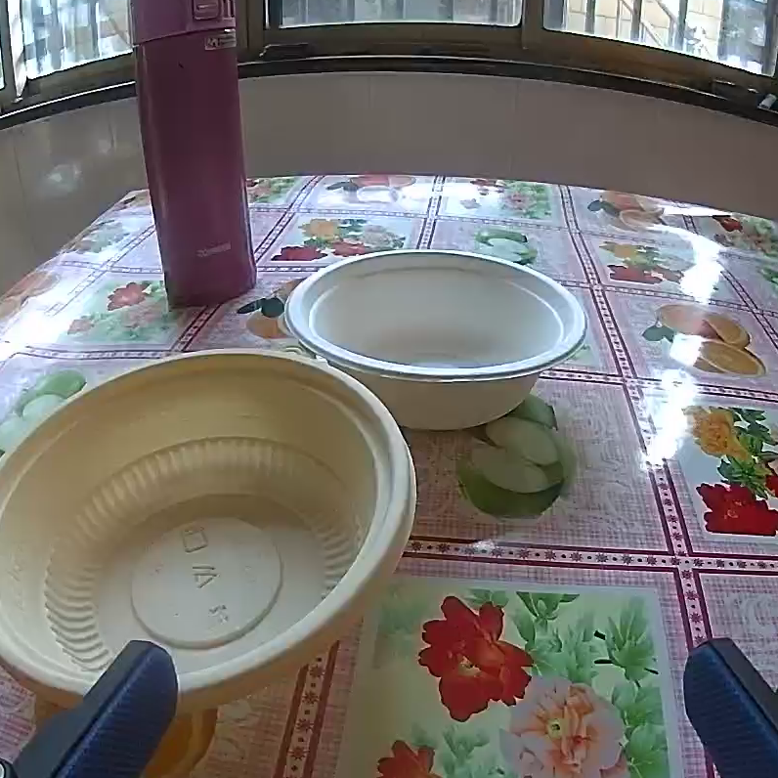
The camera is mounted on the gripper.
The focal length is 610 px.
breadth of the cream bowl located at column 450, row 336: 11.4 centimetres
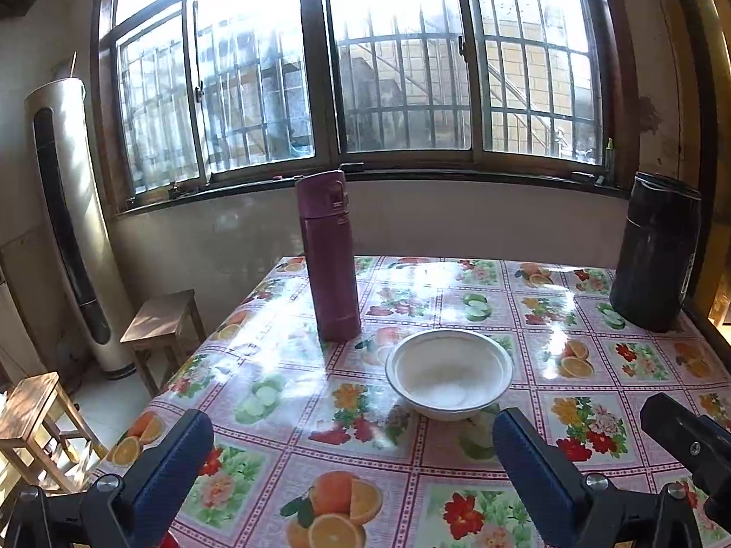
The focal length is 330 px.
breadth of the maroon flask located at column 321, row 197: 6.0 centimetres
